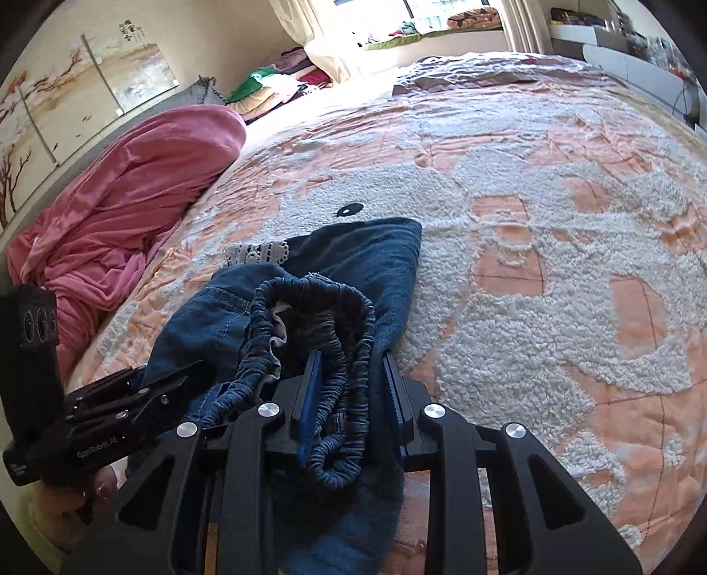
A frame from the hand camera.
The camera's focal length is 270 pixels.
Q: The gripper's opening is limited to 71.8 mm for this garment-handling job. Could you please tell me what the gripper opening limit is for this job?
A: 71.8 mm
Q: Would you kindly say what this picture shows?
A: It shows a black gripper handling a blue denim-like garment on a bed with a white and peach patterned cover.
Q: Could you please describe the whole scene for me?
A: A black gripper is at a blue denim-like garment with a gathered elastic band, lying on a bed covered with a fluffy white and peach patterned blanket. A pink cloth is draped at the left below some wall art, and a hand is partly visible at the lower left. Folded fabrics are piled near a bright window with pale curtains in the background.
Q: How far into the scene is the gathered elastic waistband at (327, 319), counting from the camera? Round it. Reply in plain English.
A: Approximately 12 centimetres.
